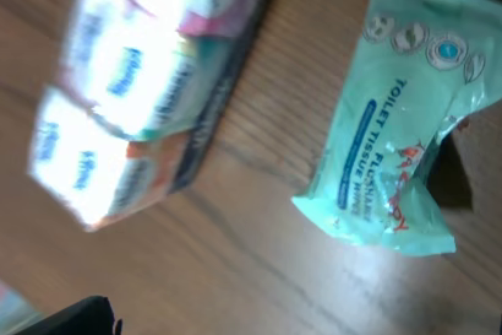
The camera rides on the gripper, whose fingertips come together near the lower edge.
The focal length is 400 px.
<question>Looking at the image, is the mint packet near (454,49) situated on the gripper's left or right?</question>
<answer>right</answer>
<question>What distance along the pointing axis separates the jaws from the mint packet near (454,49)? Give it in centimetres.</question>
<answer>8.1 cm</answer>
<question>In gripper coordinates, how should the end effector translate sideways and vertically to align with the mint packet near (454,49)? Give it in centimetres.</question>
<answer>right by 5.5 cm / up by 5.1 cm</answer>
